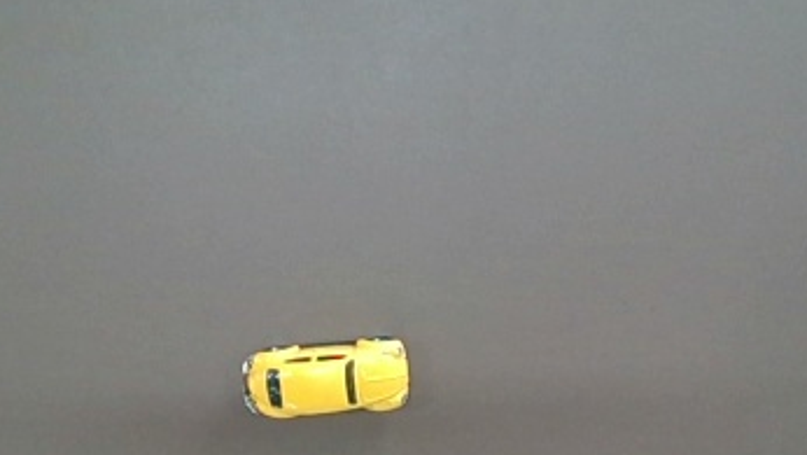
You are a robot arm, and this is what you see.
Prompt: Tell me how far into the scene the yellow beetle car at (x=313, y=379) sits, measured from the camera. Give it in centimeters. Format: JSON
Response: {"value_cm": 58.1}

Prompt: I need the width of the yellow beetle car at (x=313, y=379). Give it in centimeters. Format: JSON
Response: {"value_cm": 4.4}

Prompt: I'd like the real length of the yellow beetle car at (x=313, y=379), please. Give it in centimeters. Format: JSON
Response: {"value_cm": 10.8}

